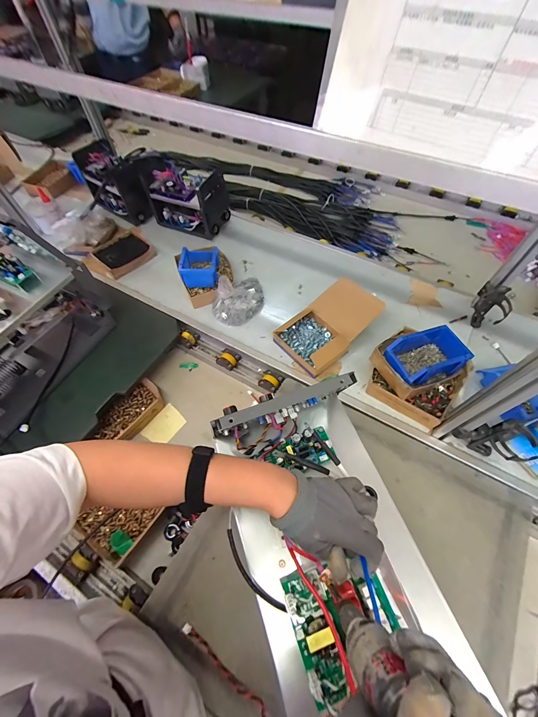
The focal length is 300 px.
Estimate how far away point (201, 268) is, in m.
0.88
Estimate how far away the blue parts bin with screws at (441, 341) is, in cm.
69.7
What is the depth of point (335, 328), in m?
0.78
